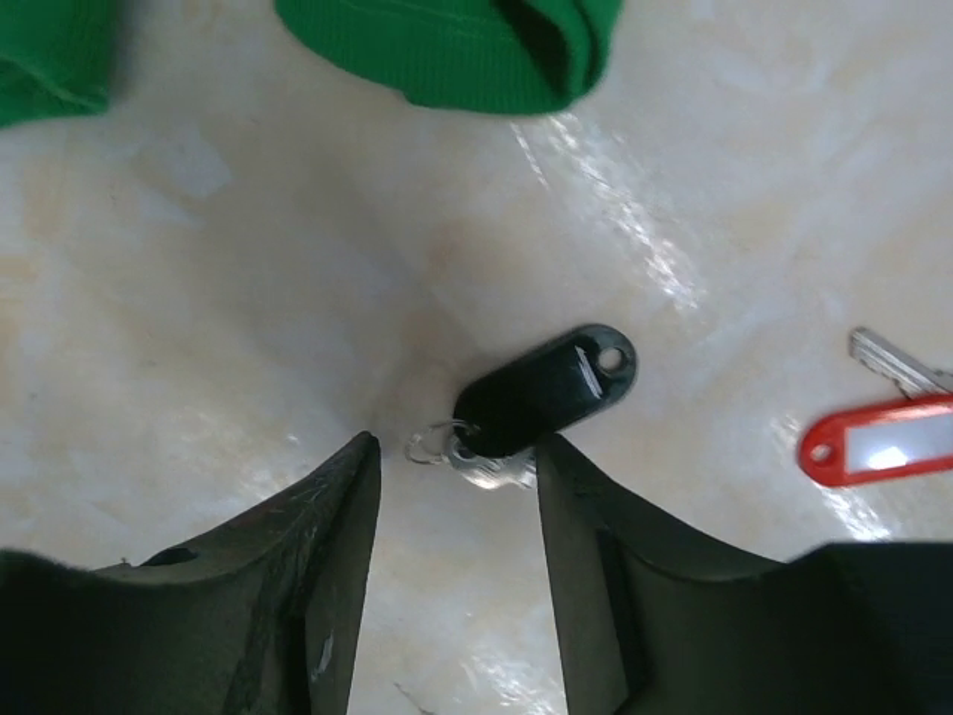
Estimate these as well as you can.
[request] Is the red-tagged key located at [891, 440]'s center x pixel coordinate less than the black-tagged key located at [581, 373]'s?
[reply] no
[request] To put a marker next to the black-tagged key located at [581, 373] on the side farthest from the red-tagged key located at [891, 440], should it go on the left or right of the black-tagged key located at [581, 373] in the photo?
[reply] left
